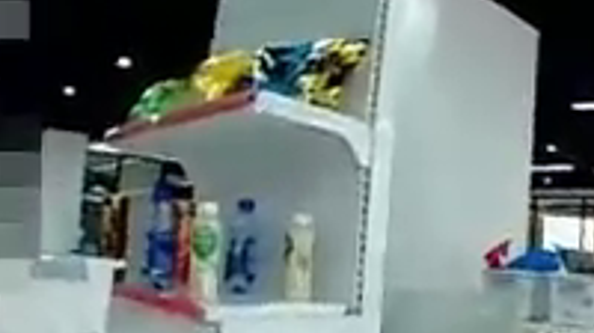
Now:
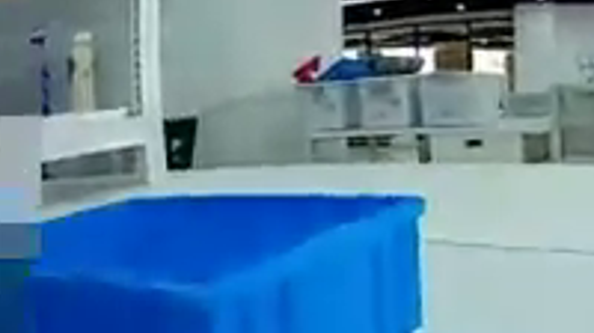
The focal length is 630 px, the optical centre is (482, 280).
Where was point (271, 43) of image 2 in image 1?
[460, 220]
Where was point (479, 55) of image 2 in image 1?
out of view
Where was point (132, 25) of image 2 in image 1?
[359, 216]
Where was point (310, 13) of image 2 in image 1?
[498, 192]
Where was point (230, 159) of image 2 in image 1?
out of view
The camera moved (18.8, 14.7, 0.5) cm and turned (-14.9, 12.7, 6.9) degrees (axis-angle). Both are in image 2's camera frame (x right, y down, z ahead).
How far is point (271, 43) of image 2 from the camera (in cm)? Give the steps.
In image 1: (460, 220)
Lens distortion: too large to triangulate
Estimated depth ≈ 284.2 cm
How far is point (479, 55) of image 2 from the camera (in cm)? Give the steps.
In image 1: out of view, so can't triangulate
Estimated depth ≈ 574.8 cm
